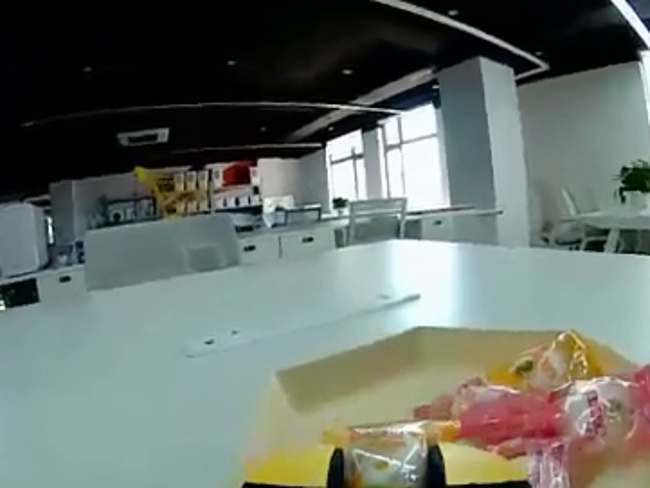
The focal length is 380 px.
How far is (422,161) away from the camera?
16.959 feet

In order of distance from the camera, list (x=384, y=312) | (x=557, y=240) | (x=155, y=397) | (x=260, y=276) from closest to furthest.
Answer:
1. (x=155, y=397)
2. (x=384, y=312)
3. (x=260, y=276)
4. (x=557, y=240)

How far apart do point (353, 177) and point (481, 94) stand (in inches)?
96.55

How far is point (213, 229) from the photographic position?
1.03 metres

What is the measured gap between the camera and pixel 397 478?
0.08 meters

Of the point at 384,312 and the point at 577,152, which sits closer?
the point at 384,312

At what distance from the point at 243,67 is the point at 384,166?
2.52 metres

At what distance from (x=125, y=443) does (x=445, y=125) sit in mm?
4577

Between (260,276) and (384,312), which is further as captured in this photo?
(260,276)

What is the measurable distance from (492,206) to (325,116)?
311.5cm

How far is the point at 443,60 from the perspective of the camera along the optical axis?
408.5 cm

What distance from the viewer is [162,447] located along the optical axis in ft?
0.62

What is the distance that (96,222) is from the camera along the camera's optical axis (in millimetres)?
5697

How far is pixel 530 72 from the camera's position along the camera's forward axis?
13.561 ft

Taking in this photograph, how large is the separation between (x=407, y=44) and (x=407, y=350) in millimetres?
4205

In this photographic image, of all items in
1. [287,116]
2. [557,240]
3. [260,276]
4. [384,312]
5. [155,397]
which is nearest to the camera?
[155,397]

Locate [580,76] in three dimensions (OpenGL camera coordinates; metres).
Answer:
(3.139, 2.210, -3.680)

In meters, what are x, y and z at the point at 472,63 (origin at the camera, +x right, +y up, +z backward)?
(1.596, 2.075, -3.732)

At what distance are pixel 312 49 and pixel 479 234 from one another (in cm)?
265.1

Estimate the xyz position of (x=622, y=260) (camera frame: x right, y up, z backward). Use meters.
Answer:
(0.513, -0.024, -0.514)

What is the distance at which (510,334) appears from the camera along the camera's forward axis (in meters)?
0.22

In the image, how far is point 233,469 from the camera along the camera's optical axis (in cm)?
16.9

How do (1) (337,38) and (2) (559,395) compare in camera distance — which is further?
(1) (337,38)
